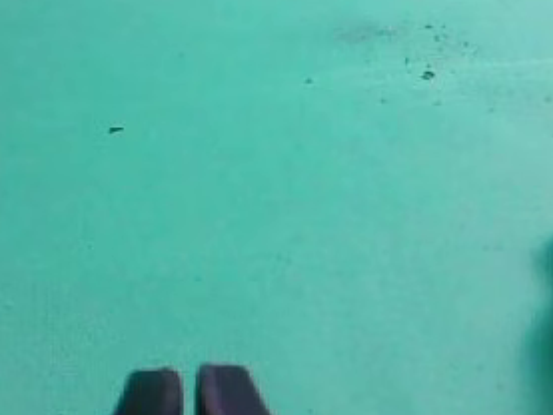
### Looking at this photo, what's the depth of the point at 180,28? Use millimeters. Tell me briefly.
In camera coordinates, the point at 180,28 has a depth of 449 millimeters.

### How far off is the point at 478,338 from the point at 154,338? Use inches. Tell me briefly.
The point at 154,338 and the point at 478,338 are 3.9 inches apart.

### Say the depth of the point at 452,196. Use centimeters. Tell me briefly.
The point at 452,196 is at a depth of 36.1 centimeters.

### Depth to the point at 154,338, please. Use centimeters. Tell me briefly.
The distance between the lens and the point at 154,338 is 31.0 centimeters.

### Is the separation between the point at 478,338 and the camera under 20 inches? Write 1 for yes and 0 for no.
1

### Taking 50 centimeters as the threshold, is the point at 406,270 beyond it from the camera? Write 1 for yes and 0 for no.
0

